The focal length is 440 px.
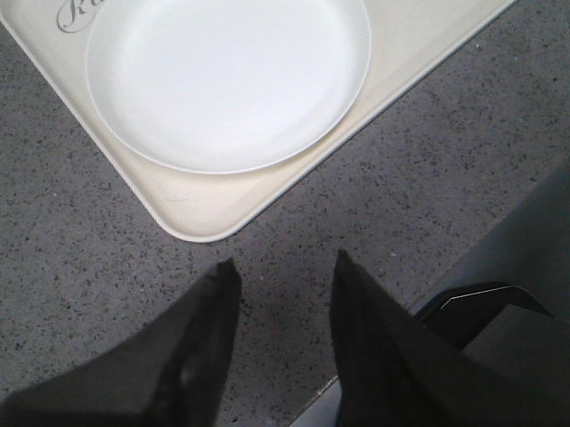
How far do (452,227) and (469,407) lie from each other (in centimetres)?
20.4

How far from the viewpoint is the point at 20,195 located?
280 mm

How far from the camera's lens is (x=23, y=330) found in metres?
0.250

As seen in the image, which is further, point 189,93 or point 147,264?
point 189,93

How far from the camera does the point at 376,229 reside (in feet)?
0.838

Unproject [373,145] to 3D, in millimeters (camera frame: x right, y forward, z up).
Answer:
(55, 274, 30)

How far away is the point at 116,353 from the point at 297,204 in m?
0.194

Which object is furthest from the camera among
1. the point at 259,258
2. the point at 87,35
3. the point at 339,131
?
the point at 87,35

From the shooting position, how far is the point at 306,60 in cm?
29.8

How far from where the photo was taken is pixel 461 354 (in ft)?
0.253

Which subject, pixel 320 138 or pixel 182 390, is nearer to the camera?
pixel 182 390

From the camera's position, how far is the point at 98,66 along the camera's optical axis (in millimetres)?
300

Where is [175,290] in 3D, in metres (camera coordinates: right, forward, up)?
(-0.063, 0.252, -0.056)

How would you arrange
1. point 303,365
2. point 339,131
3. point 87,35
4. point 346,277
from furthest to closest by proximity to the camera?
point 87,35 → point 339,131 → point 303,365 → point 346,277

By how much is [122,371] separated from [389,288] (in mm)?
194

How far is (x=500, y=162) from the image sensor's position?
0.264 meters

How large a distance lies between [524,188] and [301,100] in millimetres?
145

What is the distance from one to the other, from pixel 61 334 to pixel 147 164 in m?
0.110

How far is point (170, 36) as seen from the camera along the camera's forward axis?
0.313 m

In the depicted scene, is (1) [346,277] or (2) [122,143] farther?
(2) [122,143]

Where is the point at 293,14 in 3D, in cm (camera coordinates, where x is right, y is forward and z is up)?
(0.5, 31.1, 12.7)

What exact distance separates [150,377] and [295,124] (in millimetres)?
228

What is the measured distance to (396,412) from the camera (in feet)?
0.250
